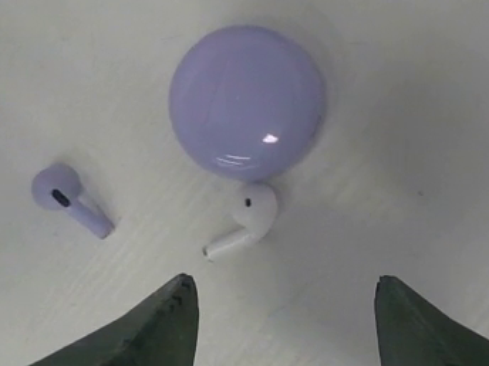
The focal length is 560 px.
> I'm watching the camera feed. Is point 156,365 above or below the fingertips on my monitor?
below
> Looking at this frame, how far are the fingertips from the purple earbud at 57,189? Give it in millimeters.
approximately 95 mm
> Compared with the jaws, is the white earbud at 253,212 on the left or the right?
left
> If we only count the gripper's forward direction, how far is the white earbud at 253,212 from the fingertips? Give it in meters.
approximately 0.038 m
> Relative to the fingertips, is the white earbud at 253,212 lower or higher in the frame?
higher
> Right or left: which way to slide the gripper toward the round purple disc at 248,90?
left
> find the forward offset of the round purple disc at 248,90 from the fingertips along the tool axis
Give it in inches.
approximately 2.3 in
